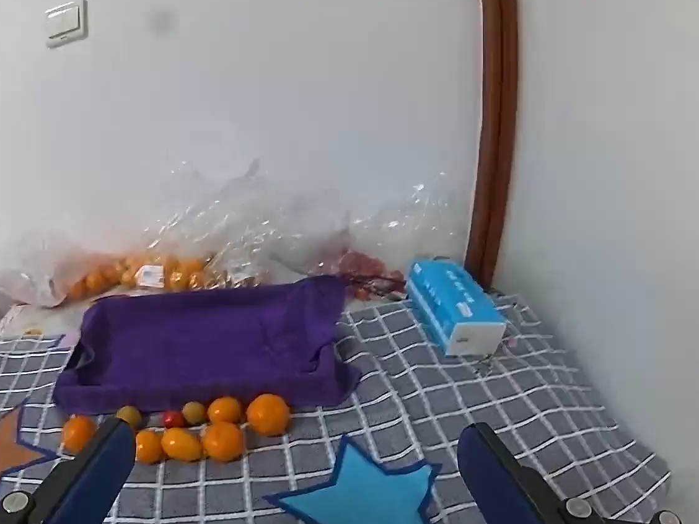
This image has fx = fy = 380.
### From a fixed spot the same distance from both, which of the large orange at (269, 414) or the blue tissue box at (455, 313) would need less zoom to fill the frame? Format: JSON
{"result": "the blue tissue box"}

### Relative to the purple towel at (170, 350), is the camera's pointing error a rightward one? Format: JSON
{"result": "yes"}

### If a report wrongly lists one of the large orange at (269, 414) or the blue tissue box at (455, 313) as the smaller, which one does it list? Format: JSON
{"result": "the blue tissue box"}

